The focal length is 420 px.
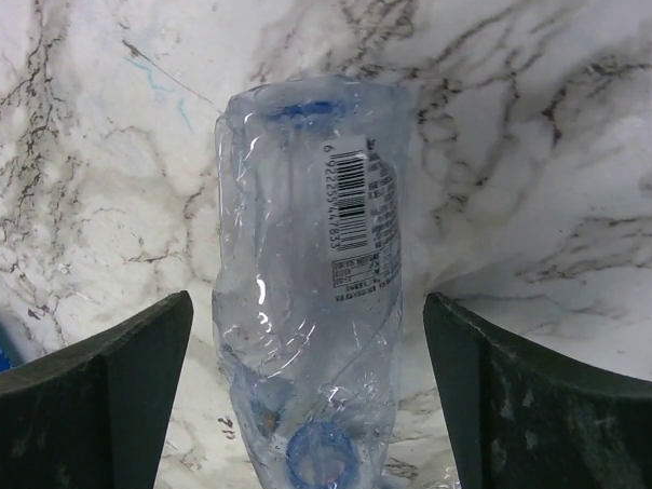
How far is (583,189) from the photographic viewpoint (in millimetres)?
116

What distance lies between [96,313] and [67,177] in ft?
0.271

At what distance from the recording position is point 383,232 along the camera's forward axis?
120mm

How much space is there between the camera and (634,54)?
9.8 centimetres

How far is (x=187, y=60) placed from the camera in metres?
0.137

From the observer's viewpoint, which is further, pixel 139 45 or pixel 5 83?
pixel 5 83

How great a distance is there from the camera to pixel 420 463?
20.0 centimetres

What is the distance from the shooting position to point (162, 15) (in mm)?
132

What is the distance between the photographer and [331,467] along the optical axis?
0.533ft

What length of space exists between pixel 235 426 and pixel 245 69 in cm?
19.3

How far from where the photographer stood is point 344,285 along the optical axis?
0.399ft

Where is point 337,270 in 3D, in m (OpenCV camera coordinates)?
(0.003, 0.007, 0.119)

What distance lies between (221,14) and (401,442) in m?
0.188

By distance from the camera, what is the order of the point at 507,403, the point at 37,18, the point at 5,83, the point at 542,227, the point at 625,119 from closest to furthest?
the point at 507,403
the point at 625,119
the point at 542,227
the point at 37,18
the point at 5,83

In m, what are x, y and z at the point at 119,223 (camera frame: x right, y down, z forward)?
(-0.092, -0.009, 0.187)

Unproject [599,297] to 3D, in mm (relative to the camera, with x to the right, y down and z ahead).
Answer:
(84, 16, 130)

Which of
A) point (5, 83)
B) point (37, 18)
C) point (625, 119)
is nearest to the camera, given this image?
point (625, 119)

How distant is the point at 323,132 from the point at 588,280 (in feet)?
0.302

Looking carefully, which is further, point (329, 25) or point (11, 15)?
point (11, 15)

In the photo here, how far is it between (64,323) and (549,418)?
26.3cm

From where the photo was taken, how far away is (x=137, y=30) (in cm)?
13.7

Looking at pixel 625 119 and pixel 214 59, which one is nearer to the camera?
pixel 625 119

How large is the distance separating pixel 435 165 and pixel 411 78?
1.02 inches
